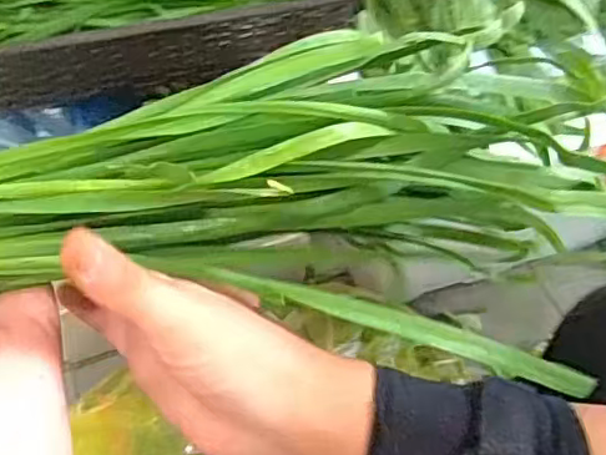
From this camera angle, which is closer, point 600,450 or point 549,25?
point 600,450

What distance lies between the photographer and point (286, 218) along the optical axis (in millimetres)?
305

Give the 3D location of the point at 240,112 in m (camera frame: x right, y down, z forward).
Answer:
(-0.028, -0.051, 0.304)

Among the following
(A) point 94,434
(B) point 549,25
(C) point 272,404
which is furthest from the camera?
(B) point 549,25

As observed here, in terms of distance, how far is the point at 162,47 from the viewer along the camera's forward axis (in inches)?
24.82

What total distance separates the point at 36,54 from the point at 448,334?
461 millimetres

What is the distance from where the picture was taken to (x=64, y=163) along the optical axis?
0.291 meters

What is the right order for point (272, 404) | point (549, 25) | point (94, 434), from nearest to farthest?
point (272, 404), point (94, 434), point (549, 25)

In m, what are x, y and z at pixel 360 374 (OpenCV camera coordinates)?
(0.023, 0.060, 0.302)

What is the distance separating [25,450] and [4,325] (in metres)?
0.049

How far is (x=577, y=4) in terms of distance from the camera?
70.7cm

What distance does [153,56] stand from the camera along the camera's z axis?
63.7 cm

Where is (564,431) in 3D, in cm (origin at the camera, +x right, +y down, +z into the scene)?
(10.0, 7.8, 29.3)

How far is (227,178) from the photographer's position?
0.278 m

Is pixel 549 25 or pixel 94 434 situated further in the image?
pixel 549 25

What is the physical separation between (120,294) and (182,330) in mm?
30

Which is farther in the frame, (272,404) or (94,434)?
(94,434)

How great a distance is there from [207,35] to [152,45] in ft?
0.173

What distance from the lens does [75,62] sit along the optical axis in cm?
62.1

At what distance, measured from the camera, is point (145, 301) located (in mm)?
268

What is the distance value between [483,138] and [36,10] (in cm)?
49.4

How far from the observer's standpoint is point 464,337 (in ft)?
1.051
